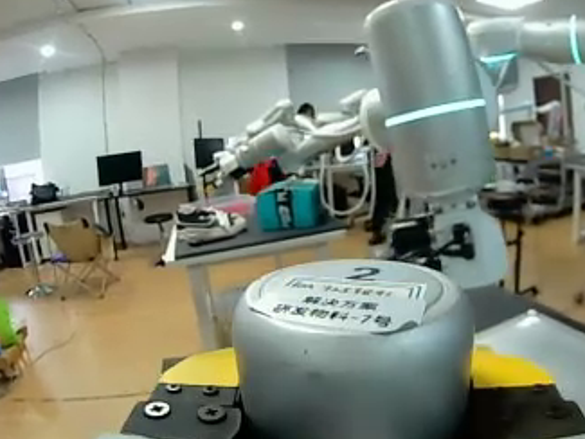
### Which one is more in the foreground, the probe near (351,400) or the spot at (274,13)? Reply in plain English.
The probe near (351,400), by the look of it.

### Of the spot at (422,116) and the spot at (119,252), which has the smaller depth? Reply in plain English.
The spot at (422,116) is in front.

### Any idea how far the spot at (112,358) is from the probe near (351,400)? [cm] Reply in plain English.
The distance is about 243 centimetres.

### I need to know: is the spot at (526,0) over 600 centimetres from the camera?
no

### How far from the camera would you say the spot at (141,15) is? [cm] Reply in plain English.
Roughly 323 centimetres from the viewpoint.

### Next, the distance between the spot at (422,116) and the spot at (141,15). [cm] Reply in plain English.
Around 389 centimetres.

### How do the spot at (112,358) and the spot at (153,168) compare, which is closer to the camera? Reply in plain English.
Looks like the spot at (112,358).

